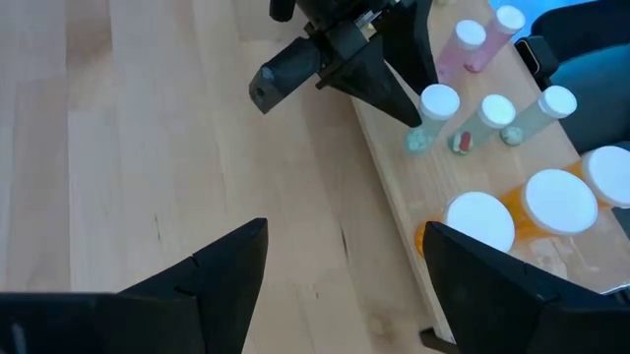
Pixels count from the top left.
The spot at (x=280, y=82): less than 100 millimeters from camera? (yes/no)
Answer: No.
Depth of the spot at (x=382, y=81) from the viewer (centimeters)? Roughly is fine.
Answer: Roughly 21 centimeters from the viewpoint.
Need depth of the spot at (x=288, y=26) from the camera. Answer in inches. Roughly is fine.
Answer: Around 15 inches.
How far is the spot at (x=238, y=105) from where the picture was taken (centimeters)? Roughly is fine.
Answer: 34 centimeters from the camera.
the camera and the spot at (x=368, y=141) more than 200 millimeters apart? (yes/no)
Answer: Yes.
